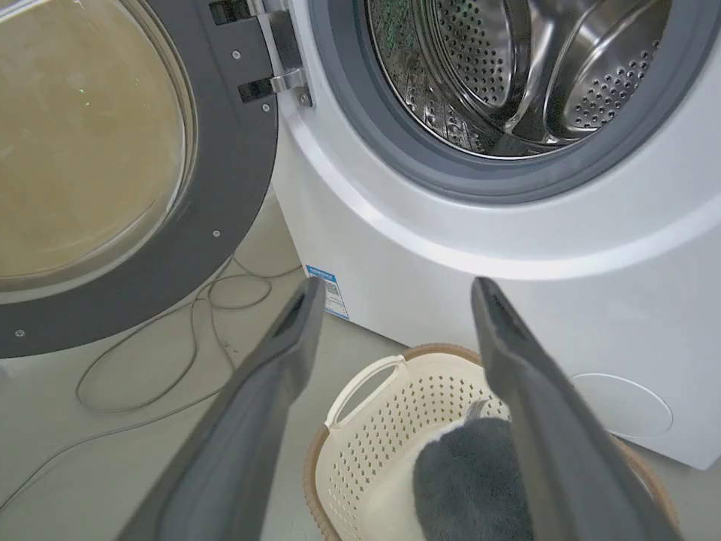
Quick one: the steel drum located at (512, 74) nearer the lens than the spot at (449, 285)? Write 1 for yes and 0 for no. 0
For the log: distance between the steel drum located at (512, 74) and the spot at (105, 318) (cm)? Looks like 69.1 cm.
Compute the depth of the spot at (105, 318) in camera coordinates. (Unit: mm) 421 mm or so.
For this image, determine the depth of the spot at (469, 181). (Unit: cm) That's 36.8 cm.
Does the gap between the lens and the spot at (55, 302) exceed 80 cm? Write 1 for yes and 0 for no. 0
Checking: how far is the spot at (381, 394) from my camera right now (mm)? It's about 431 mm away.
